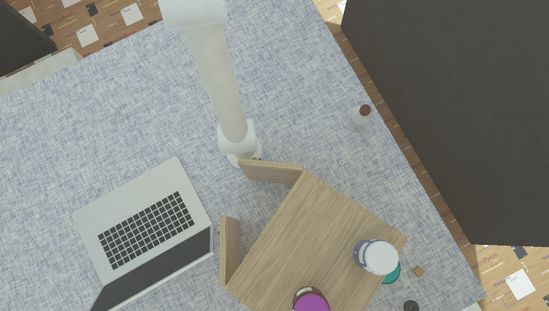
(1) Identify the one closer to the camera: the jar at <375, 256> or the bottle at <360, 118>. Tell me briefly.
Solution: Should be the jar.
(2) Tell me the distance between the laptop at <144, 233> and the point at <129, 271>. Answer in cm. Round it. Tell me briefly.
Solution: Approximately 11 centimetres.
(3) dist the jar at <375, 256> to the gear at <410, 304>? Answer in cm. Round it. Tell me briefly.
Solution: Straight line: 47 centimetres.
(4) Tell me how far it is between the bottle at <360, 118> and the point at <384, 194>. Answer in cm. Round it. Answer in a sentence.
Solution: It's about 24 centimetres.
